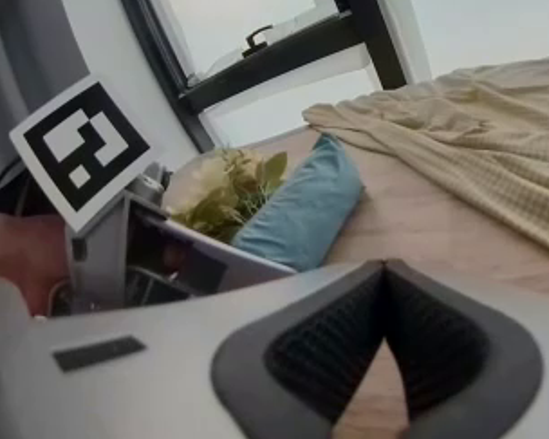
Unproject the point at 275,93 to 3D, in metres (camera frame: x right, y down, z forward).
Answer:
(-0.018, -0.447, 0.942)

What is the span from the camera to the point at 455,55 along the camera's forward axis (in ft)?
1.817

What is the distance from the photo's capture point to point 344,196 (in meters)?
0.241

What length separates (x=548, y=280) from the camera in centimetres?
11.0

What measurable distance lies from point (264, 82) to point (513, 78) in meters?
0.830

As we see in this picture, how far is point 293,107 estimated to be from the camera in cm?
95.9

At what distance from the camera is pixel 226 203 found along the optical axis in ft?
1.186

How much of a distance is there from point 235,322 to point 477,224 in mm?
178

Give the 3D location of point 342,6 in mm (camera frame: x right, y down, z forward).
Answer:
(145, -565, 572)

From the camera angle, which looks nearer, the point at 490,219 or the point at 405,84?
the point at 490,219

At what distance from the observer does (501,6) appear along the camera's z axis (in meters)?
0.386

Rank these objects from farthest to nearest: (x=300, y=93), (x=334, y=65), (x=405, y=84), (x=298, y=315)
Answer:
(x=300, y=93), (x=334, y=65), (x=405, y=84), (x=298, y=315)

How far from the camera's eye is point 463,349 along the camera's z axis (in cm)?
6.6

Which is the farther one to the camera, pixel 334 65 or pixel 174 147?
pixel 174 147

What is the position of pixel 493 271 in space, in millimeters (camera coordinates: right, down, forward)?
(129, 43, 139)

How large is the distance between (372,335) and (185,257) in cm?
10.8

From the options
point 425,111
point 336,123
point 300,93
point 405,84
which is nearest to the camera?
point 425,111

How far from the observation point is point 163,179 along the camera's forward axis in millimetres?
208

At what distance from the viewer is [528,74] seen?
22.5 cm

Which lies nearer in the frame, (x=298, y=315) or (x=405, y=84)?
(x=298, y=315)

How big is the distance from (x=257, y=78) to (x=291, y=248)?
0.872 metres

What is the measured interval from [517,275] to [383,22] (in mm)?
692

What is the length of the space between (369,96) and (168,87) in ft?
3.165
